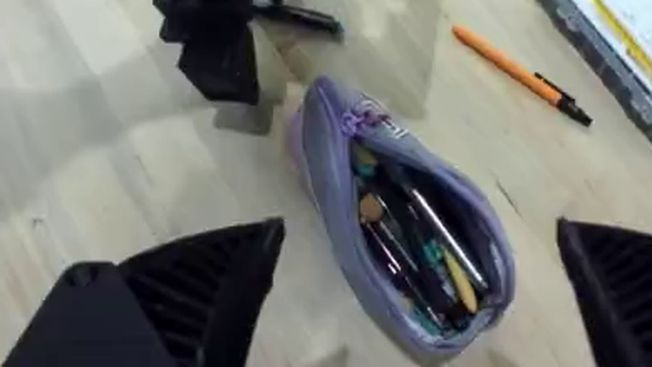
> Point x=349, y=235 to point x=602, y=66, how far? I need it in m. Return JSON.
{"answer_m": 0.282}
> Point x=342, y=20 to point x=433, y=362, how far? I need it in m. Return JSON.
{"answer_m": 0.297}
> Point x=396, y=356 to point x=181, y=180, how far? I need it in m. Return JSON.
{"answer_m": 0.212}
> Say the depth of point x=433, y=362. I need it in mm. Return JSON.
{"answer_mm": 441}
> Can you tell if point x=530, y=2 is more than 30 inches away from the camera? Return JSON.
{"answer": false}
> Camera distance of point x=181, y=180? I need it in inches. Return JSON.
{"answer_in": 19.5}
